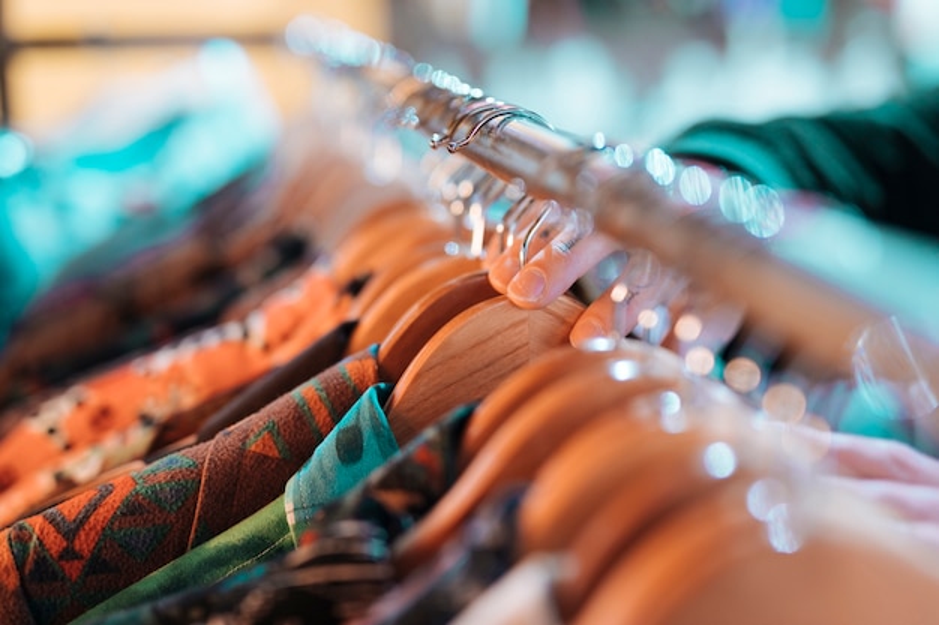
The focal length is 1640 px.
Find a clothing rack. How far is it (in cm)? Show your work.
Location: (614, 200)
Edge pixels: (312, 29), (857, 339)
Size in pixels = sqrt((857 - 312)**2 + (339 - 29)**2) = 627 px
Real size ~ 30.2 cm
Distance = focal length * real size / size in pixels = 1640 * 30.2 / 627 = 79.0 cm
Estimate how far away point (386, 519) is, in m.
0.81
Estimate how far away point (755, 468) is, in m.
0.72
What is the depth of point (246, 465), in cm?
95.7
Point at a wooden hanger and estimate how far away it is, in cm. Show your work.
Location: (525, 447)
Edge pixels: (396, 549), (666, 369)
Size in pixels = sqrt((666 - 396)**2 + (549 - 369)**2) = 324 px
Real size ~ 15.3 cm
Distance = focal length * real size / size in pixels = 1640 * 15.3 / 324 = 77.4 cm
